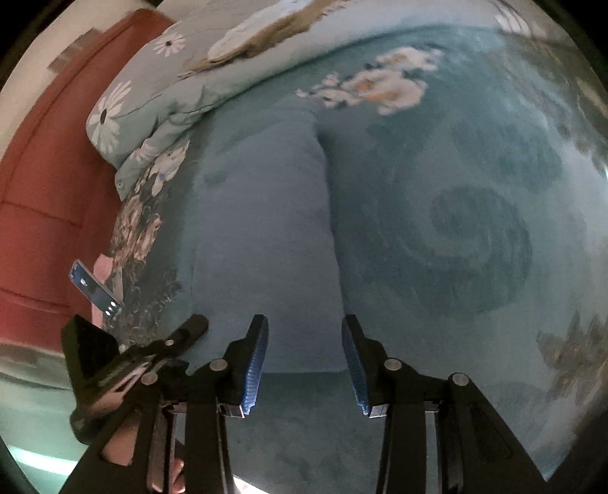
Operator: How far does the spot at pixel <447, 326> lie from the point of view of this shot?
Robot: around 13.8 centimetres
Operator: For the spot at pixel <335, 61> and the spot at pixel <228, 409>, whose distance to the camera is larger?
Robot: the spot at pixel <335, 61>
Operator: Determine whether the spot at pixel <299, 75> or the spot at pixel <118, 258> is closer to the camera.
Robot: the spot at pixel <299, 75>
